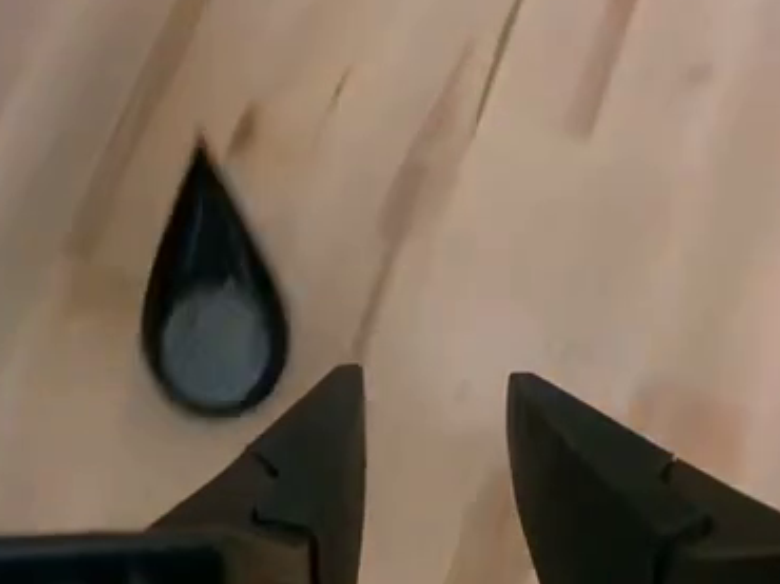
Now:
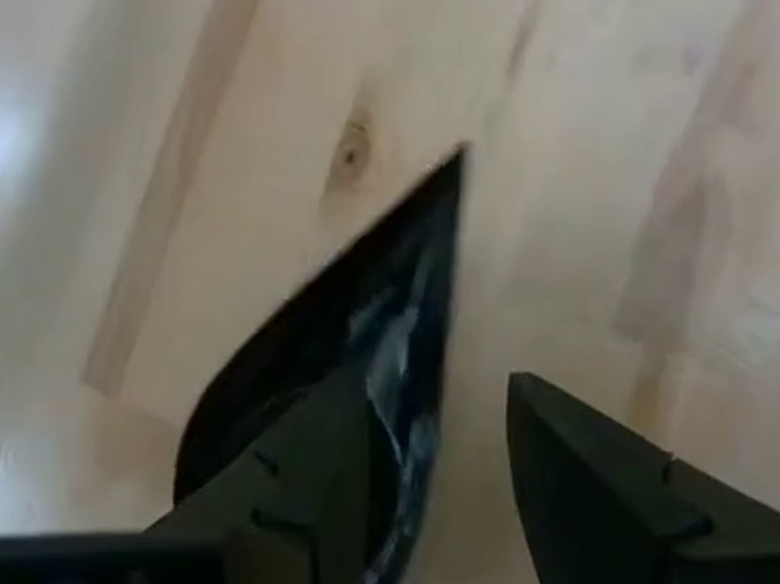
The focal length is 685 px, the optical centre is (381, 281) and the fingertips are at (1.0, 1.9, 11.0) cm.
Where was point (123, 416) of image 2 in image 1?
[92, 272]
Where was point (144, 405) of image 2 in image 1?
[108, 263]
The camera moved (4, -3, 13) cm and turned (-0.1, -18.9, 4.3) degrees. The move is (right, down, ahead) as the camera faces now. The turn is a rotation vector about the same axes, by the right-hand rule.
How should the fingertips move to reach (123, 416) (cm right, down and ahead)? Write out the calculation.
Match in image 1: (92, 272)
Lens distortion: small
With the camera's turn undone = (92, 272) rotated by (0.1, 18.9, -4.3) degrees = (333, 283)
Parallax in x = 333 - 123 = 210 px
Pixels from centre = 333 - 381 = -48 px
Depth = (focal length · move right - pixels from centre · move ahead) / parallax = (685 · 4 - (-48) · 13) / 210 = (2740 - (-624)) / 210 = 3364 / 210 = 16.0 cm
Right of the camera = (x - centre x) · depth / focal length = (123 - 381) · 16.0 / 685 = -6.0 cm
Down from the camera = (y - centre y) · depth / focal length = (416 - 281) · 16.0 / 685 = 3.2 cm
From the fingertips = (right, down, depth) - fingertips = (-6.0, 3.2, 16.0) - (1.0, 1.9, 11.0) = (-7.0, 1.3, 5.0) cm
Between the fingers? no
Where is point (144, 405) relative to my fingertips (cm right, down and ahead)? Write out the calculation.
Match in image 1: (108, 263)
Lens distortion: small
With the camera's turn undone = (108, 263) rotated by (0.1, 18.9, -4.3) degrees = (346, 274)
Parallax in x = 346 - 144 = 202 px
Pixels from centre = 346 - 381 = -35 px
Depth = (focal length · move right - pixels from centre · move ahead) / parallax = (685 · 4 - (-35) · 13) / 202 = (2740 - (-455)) / 202 = 3195 / 202 = 15.8 cm
Right of the camera = (x - centre x) · depth / focal length = (144 - 381) · 15.8 / 685 = -5.5 cm
Down from the camera = (y - centre y) · depth / focal length = (405 - 281) · 15.8 / 685 = 2.9 cm
From the fingertips = (right, down, depth) - fingertips = (-5.5, 2.9, 15.8) - (1.0, 1.9, 11.0) = (-6.5, 1.0, 4.8) cm
Between the fingers? no
